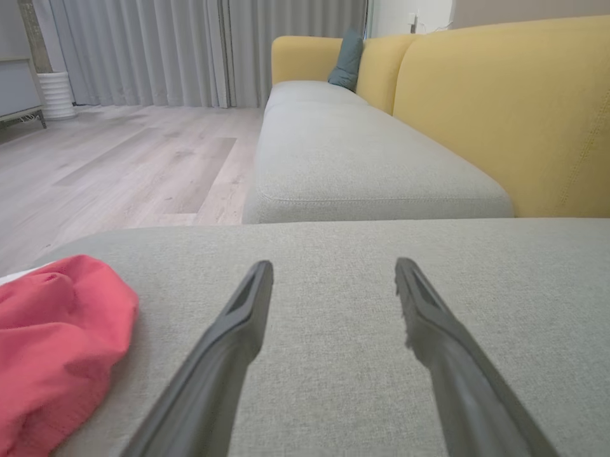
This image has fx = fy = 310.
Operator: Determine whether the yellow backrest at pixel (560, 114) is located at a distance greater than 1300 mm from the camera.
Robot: no
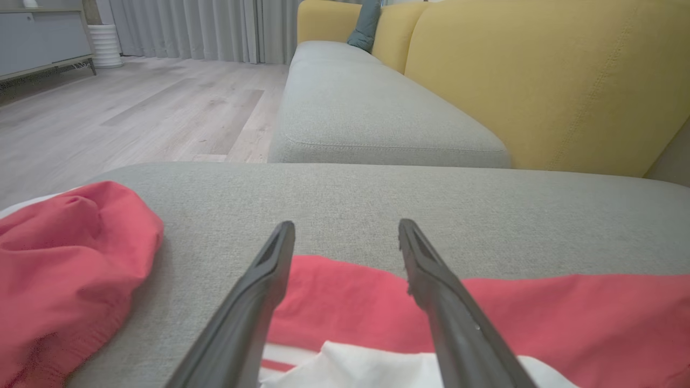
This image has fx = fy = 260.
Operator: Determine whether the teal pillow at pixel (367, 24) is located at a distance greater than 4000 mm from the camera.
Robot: no
